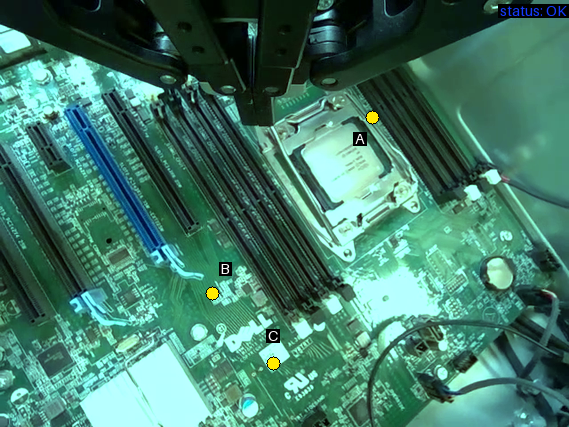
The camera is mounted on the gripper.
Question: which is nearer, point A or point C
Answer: point C

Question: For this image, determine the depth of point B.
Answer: 18.9 centimeters

